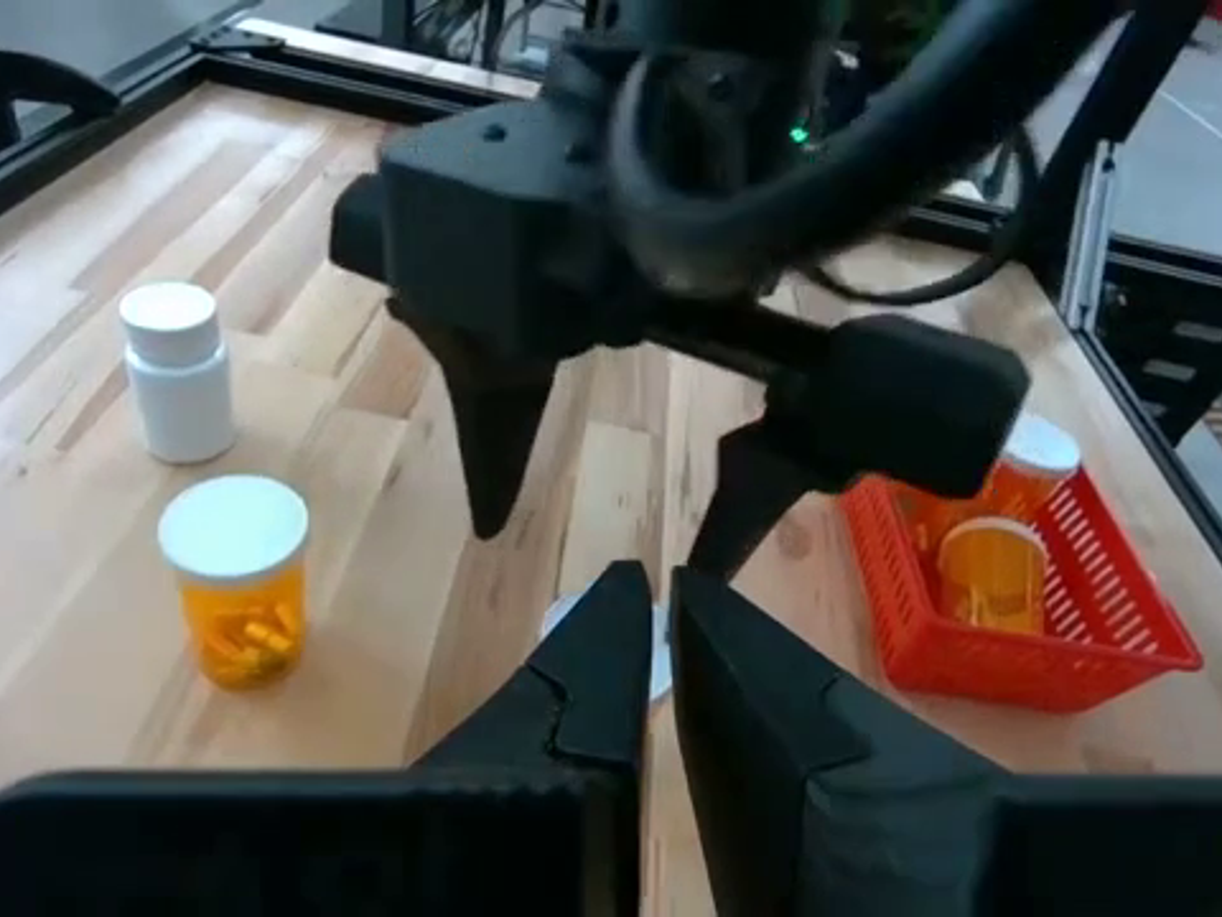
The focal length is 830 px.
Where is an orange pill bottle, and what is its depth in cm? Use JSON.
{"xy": [232, 531], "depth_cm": 26.0}
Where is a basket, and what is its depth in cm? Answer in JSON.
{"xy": [1057, 673], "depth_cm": 32.4}
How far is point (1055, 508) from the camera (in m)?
0.40
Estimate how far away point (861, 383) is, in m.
0.17
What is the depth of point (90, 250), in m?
0.47
